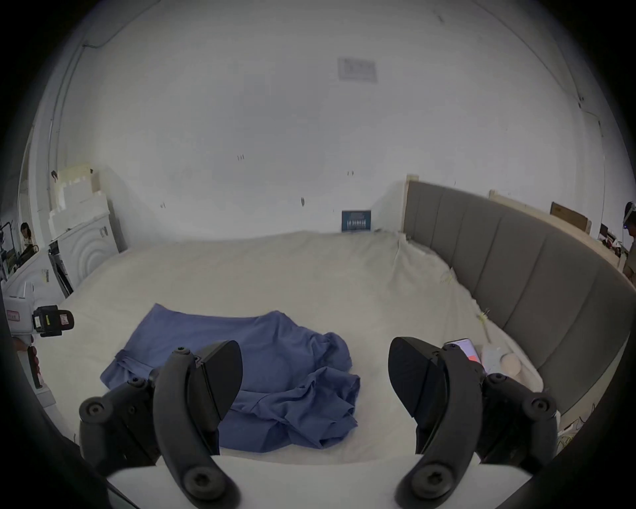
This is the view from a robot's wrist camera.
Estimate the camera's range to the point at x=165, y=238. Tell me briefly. Approximately 1.081 metres.
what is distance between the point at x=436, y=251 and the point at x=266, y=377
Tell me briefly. My estimate is 0.732 metres.
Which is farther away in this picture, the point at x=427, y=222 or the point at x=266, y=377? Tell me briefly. The point at x=427, y=222 is farther.
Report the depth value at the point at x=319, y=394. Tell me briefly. It's roughly 0.271 metres from the lens.
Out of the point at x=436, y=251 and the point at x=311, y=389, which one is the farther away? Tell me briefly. That's the point at x=436, y=251.
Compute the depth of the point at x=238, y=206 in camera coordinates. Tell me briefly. The depth is 1.027 metres.
